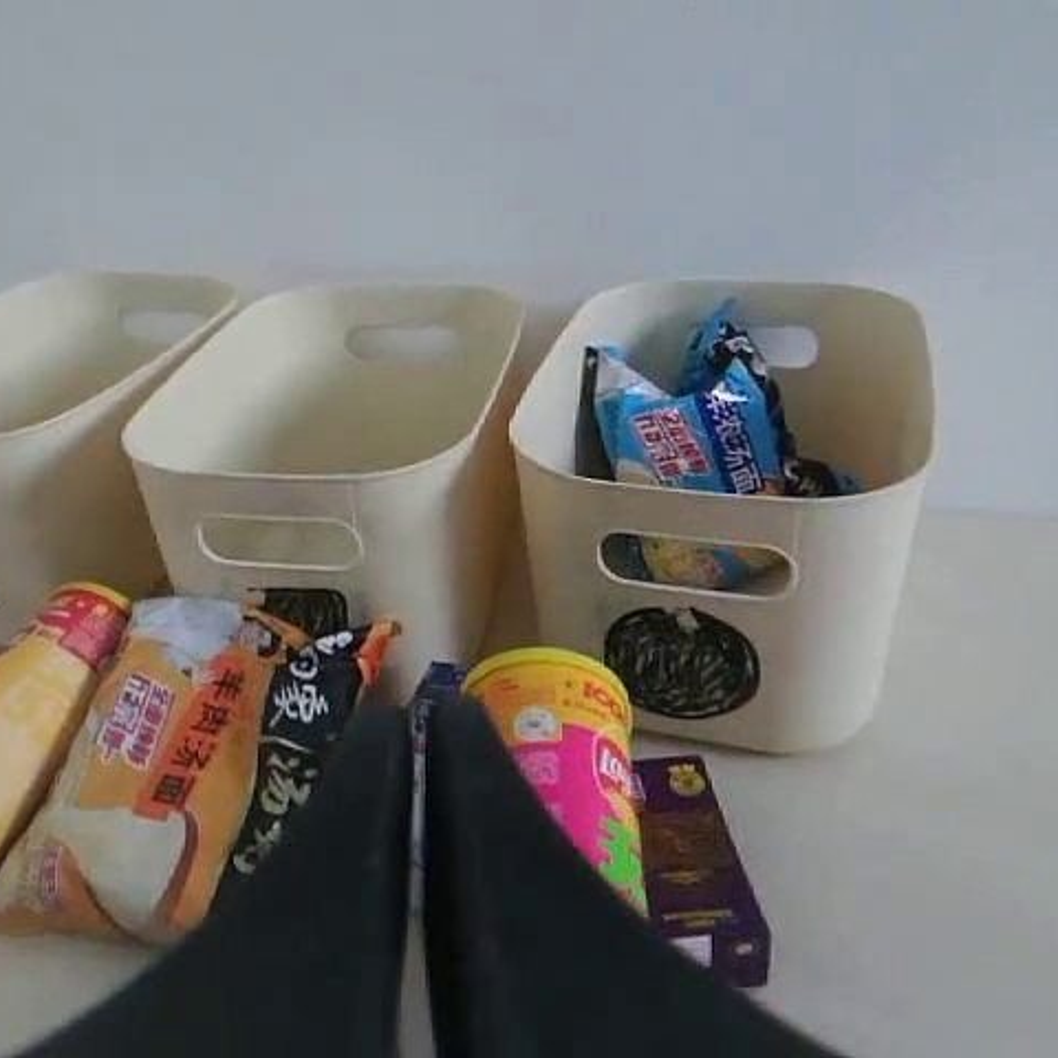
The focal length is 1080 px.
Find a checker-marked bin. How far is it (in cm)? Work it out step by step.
Pixel: (768, 666)
Opposite edges: (524, 507), (914, 522)
Apparent size = √((914 − 524)² + (522 − 507)²) = 390 px
Actual size ≈ 15.9 cm
Depth = focal length × actual size / apparent size = 1080 × 15.9 / 390 = 44.0 cm
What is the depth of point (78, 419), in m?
0.575
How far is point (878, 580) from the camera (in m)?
0.446
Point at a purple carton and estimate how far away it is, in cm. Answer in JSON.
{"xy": [704, 904], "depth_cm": 40.1}
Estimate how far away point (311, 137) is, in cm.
66.3
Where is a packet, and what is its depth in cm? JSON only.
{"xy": [120, 858], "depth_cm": 44.1}
